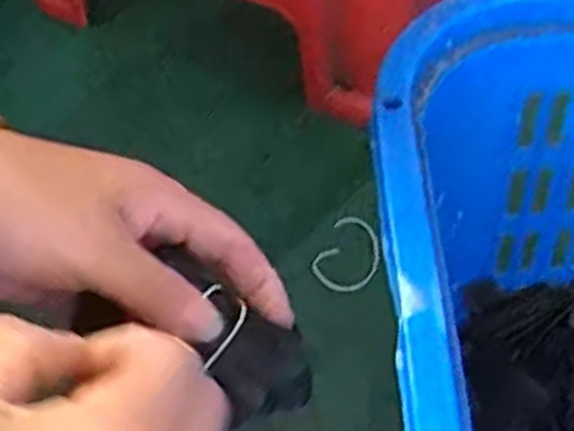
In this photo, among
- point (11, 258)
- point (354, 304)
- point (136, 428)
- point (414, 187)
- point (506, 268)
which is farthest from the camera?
point (354, 304)

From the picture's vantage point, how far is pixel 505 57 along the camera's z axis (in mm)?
390

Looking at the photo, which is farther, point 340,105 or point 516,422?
point 340,105

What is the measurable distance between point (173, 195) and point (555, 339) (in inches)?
11.02

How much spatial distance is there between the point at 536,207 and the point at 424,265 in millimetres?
191

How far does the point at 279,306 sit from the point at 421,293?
78mm

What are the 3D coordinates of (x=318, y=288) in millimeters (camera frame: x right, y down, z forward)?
(23, 53, 607)

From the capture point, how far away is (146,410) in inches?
9.22

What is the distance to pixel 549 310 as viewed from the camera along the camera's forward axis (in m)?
0.511

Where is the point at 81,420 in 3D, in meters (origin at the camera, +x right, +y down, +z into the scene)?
(-0.056, 0.056, 0.229)

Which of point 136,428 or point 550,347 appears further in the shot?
point 550,347

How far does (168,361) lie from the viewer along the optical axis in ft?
0.847

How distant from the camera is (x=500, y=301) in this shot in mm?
521

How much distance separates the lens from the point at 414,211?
1.042 feet

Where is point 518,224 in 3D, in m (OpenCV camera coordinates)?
(0.134, 0.005, 0.475)

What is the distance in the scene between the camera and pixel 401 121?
33.8cm

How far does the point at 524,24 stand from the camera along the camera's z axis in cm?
38.1

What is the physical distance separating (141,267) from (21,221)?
46 mm

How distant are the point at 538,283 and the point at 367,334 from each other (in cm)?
13.0

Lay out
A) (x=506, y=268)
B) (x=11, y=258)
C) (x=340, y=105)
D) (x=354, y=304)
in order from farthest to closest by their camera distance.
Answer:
(x=340, y=105)
(x=354, y=304)
(x=506, y=268)
(x=11, y=258)

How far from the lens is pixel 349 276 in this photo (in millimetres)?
603

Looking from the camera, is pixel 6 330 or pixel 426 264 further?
pixel 426 264
